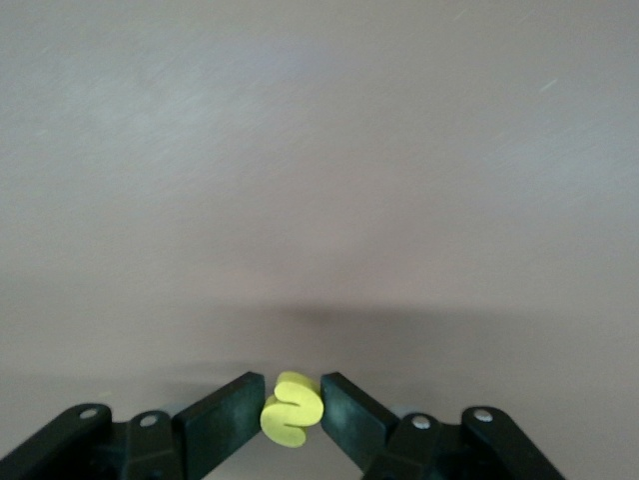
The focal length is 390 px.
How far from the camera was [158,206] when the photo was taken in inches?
6.76

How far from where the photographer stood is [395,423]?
0.115m

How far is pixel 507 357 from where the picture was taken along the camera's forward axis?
18.8 centimetres

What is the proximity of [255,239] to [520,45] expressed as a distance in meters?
0.155

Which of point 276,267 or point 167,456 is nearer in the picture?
point 167,456

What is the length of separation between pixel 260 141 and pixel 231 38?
47 millimetres

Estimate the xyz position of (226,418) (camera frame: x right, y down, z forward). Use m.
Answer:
(-0.030, 0.055, 0.120)

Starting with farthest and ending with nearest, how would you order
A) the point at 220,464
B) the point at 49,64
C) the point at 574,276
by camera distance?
the point at 574,276, the point at 49,64, the point at 220,464

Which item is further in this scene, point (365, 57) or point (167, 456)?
point (365, 57)

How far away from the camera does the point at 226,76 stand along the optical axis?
0.171m

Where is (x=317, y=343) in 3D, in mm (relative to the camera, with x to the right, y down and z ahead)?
(-2, 47, 180)

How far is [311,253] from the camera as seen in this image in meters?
0.178

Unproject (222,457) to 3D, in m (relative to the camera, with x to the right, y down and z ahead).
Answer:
(-0.024, 0.051, 0.090)

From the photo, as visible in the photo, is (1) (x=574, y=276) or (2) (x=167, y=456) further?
(1) (x=574, y=276)

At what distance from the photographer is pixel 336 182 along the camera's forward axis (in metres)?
0.177

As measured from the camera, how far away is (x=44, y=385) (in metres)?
0.171

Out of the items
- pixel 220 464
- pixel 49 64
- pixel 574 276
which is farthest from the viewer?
pixel 574 276

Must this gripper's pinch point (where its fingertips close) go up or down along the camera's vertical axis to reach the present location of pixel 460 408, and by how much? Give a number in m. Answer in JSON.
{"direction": "down", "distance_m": 0.022}

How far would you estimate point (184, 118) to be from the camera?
0.171 meters

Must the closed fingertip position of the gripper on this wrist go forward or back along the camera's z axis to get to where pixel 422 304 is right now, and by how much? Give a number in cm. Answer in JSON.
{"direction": "forward", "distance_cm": 2.0}

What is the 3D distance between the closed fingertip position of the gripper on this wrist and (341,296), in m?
0.043

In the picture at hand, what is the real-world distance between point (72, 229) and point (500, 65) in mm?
210

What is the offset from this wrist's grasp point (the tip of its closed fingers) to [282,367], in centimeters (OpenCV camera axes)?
(-0.8, -0.1, 1.6)

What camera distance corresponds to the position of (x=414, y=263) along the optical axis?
0.182m

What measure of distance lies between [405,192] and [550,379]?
0.389ft

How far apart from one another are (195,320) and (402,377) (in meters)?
0.101

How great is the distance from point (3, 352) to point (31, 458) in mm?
112
